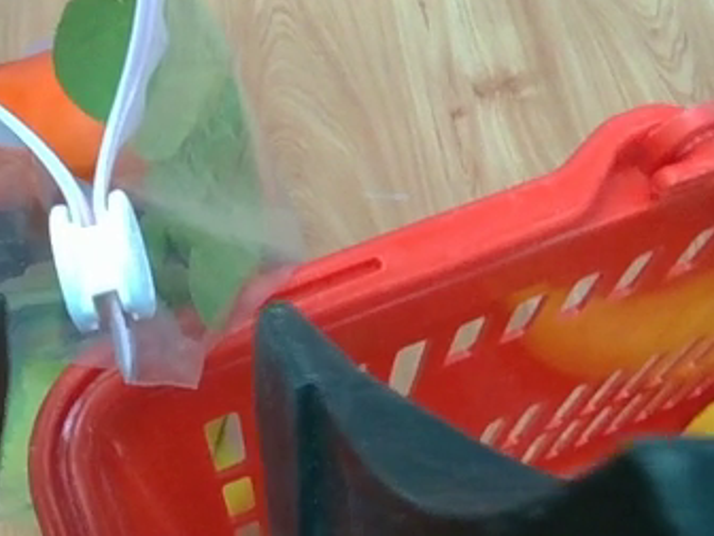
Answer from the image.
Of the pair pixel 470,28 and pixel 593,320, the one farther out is pixel 470,28.
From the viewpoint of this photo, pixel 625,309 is 25.8 cm away.
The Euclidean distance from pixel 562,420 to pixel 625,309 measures 9.0 cm.
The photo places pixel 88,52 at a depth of 13.8 cm.
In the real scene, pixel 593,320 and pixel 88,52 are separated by 16.1 cm, point to point.
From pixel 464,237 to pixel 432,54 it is 34.8 cm.
